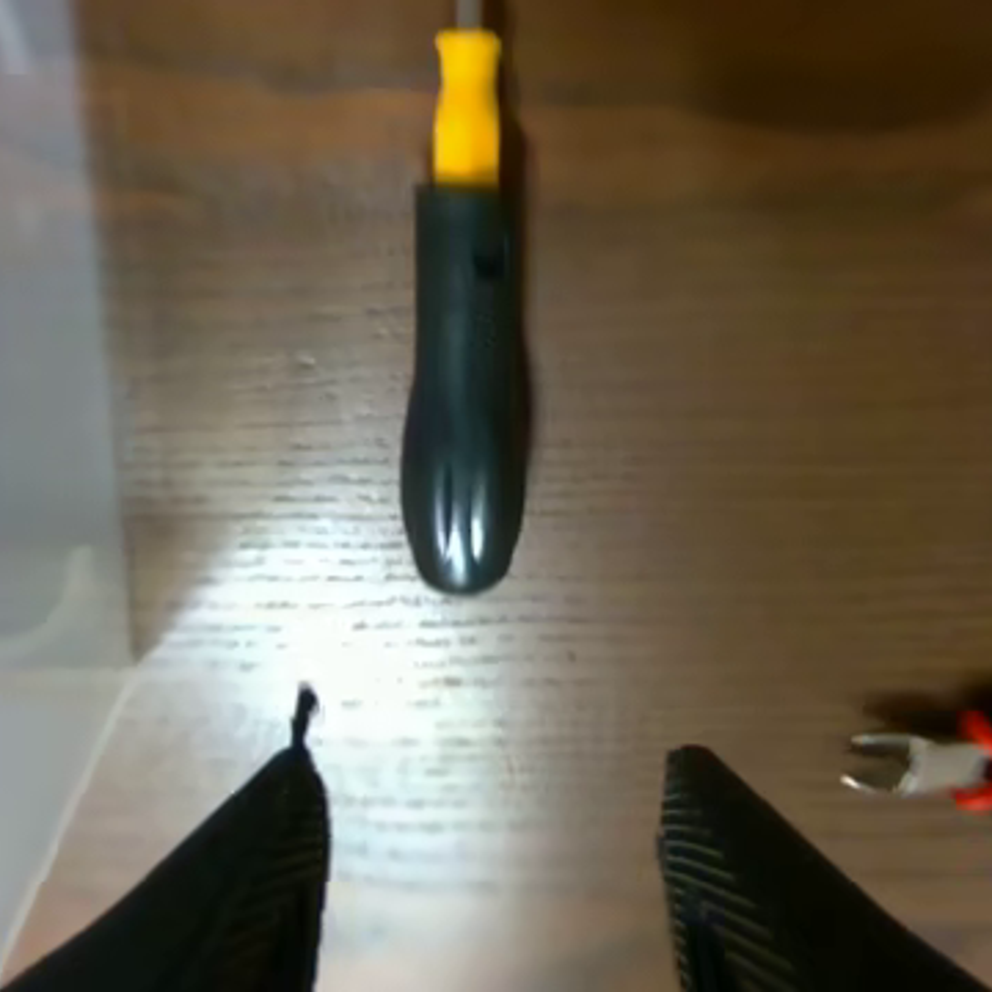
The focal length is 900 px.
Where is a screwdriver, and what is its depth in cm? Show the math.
Location: (464, 442)
Endpoints: (417, 297), (519, 297)
Apparent size = 519 - 417 = 102 px
Physical size: about 1.8 cm
Depth = focal length * physical size / apparent size = 900 * 1.8 / 102 = 15.9 cm
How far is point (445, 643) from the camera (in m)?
0.199
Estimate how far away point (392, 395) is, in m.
0.177
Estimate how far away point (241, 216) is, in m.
0.164
